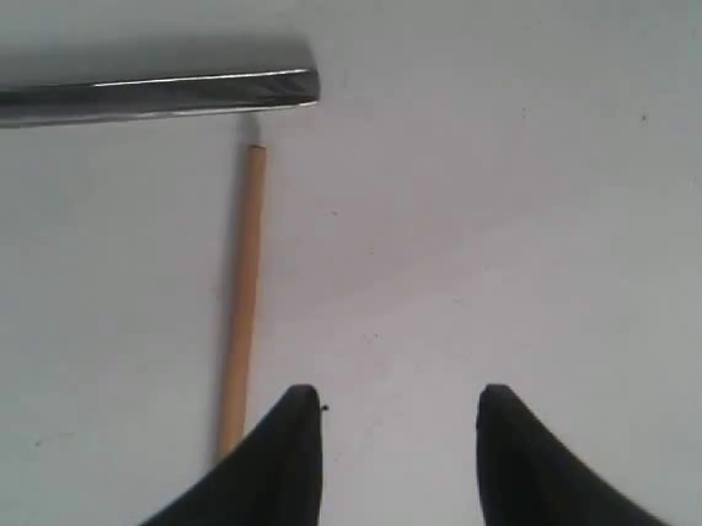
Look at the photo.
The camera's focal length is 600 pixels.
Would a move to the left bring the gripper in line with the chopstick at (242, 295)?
Yes
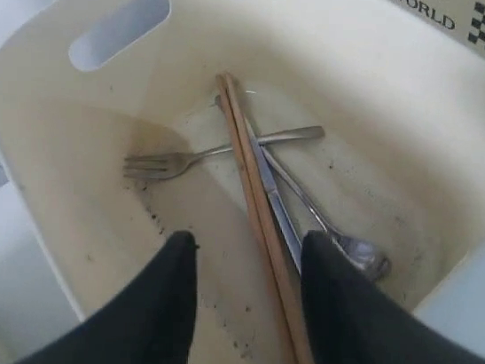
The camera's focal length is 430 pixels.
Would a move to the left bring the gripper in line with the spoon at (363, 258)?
No
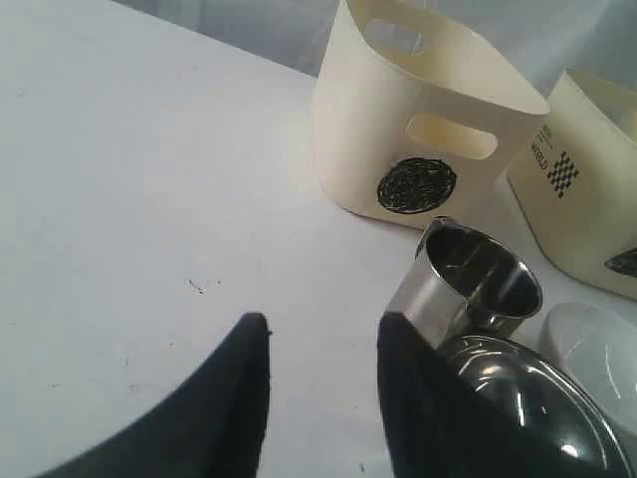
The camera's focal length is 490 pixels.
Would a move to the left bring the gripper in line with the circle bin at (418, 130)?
No
